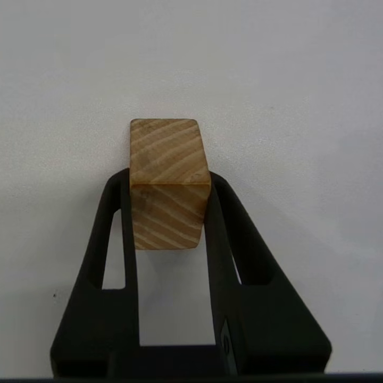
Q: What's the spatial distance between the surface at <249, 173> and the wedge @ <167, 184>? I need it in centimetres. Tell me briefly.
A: Just about 4.4 centimetres.
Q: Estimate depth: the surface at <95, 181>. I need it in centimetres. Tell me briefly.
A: Roughly 12.4 centimetres.
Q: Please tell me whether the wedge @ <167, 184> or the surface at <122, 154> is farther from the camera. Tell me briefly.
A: Looks like the surface at <122, 154>.
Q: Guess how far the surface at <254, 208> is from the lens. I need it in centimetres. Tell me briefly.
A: The depth is 13.5 centimetres.
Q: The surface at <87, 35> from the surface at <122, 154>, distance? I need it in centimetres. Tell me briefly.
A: Roughly 4.6 centimetres.
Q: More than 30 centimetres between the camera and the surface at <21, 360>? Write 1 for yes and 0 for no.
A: 0
